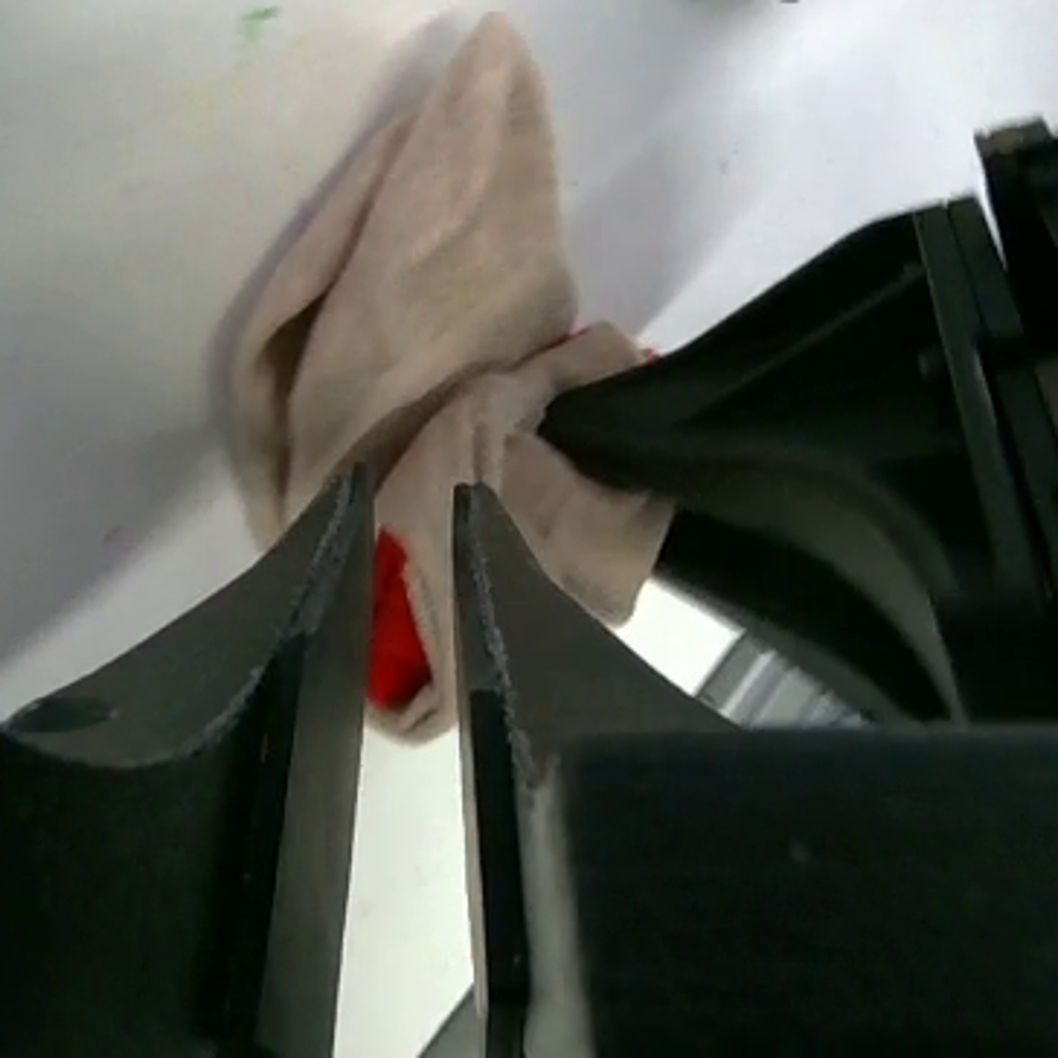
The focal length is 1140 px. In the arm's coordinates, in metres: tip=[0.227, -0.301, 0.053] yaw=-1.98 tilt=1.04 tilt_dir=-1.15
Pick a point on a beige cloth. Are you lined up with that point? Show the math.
Beige cloth: at (408, 347)
Where the gripper would land if lowered straight down: (412, 502)
Error right in the picture ≈ 0.029 m
Error up in the picture ≈ 0.014 m
Picture right, in the arm's axes = (cos(yaw), sin(yaw)) = (cos(-1.98), sin(-1.98)) = (-0.398, -0.917)
Picture up, in the arm's axes = (-sin(yaw), cos(yaw)) = (0.917, -0.398)
Move = error right × picture right + error up × picture up = 0.029 × (-0.398, -0.917) + 0.014 × (0.917, -0.398) = (0.001, -0.032) m
Target = tip + move = (0.227, -0.301) + (0.001, -0.032) = (0.228, -0.333) m
Distance to move = √(0.001² + (-0.032)²) = 0.032 m
Lined up (within 0.02 m)? 0.032 ≥ 0.02, so no
